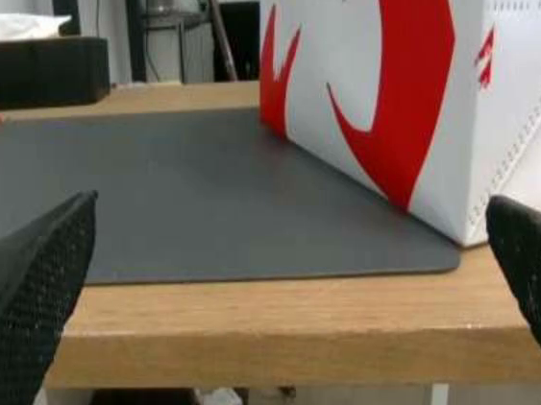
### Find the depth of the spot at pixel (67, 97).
approximately 0.694 m

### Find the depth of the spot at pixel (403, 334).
approximately 0.199 m

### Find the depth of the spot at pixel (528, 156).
approximately 0.255 m

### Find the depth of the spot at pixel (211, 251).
approximately 0.266 m

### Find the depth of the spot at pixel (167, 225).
approximately 0.299 m

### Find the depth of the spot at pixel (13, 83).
approximately 0.682 m

